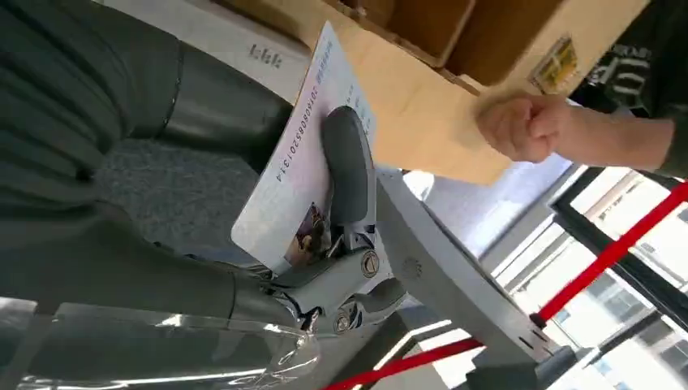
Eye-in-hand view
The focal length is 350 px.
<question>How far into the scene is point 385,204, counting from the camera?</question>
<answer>About 1.369 m</answer>
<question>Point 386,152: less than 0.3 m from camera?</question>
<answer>Nope</answer>
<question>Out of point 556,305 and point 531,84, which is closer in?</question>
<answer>Point 531,84</answer>
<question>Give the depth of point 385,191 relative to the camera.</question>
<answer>About 1.400 m</answer>
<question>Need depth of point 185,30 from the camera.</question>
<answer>About 0.195 m</answer>
